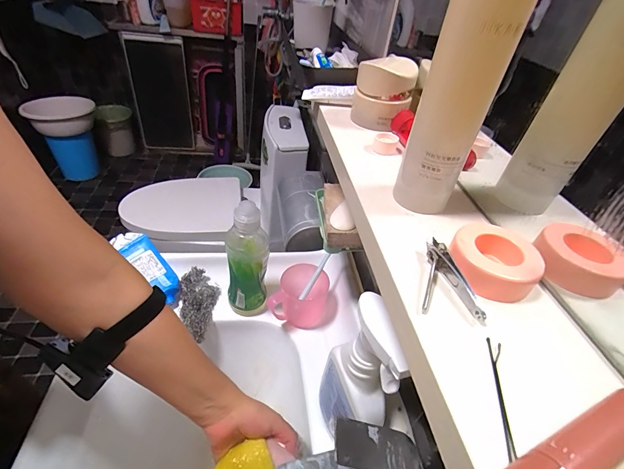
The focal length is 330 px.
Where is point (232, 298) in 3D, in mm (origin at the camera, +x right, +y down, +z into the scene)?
(-146, 118, 601)

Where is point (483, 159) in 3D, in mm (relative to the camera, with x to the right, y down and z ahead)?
(176, -77, 338)

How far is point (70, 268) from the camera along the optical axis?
294 mm

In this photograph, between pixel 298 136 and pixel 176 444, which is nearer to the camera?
pixel 176 444

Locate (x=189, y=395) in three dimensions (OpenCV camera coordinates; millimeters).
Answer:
(-141, 186, 377)

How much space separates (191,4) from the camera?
195.4cm

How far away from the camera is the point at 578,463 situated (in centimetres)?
11.5

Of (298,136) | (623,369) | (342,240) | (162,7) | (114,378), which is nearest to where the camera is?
(623,369)

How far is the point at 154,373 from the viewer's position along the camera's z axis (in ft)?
1.167

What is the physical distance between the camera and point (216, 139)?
247.2 centimetres

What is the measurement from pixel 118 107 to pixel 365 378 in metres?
2.573

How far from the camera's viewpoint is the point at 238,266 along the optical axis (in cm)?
54.1

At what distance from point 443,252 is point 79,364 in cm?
37.2

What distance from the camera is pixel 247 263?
52.6 cm

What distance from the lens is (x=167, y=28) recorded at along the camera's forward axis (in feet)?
6.496

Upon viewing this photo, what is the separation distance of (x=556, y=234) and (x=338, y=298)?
0.440m

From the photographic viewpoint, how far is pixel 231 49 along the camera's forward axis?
2.108 metres

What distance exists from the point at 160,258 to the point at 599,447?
0.656 metres

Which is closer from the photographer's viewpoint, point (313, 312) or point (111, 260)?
point (111, 260)

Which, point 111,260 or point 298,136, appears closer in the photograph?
point 111,260

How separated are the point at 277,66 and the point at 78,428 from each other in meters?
1.848

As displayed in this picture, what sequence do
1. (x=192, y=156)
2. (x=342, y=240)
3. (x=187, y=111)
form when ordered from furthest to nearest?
(x=192, y=156) → (x=187, y=111) → (x=342, y=240)

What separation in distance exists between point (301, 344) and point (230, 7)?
6.736ft
